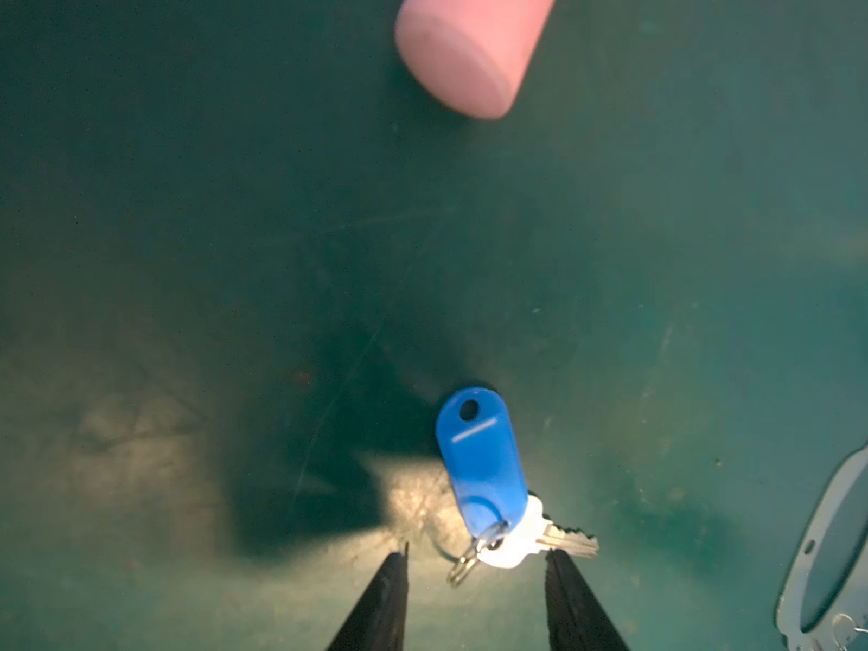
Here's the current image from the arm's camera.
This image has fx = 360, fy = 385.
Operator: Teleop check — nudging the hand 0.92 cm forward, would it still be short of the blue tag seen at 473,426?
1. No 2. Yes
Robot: 2. Yes
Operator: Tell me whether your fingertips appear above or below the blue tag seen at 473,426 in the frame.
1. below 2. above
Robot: 1. below
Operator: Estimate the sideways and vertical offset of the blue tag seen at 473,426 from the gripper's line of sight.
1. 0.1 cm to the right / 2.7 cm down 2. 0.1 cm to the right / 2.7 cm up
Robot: 2. 0.1 cm to the right / 2.7 cm up
